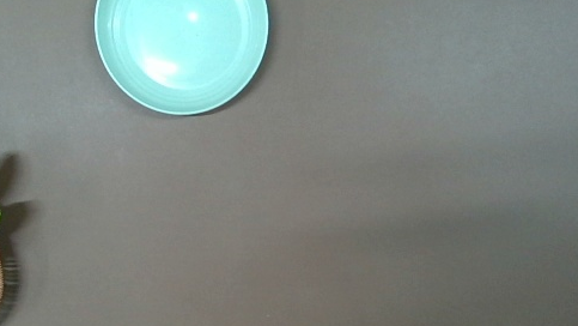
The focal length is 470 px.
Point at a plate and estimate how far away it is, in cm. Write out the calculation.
Location: (182, 14)
Edges: (95, 23), (267, 23)
Size in the image = 267 − 95 = 172 px
True size ≈ 19.7 cm
Depth = focal length × true size ÷ size in the image = 470 × 19.7 ÷ 172 = 53.8 cm
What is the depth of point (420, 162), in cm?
56.9
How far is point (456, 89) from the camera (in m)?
0.55
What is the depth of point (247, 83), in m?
0.56
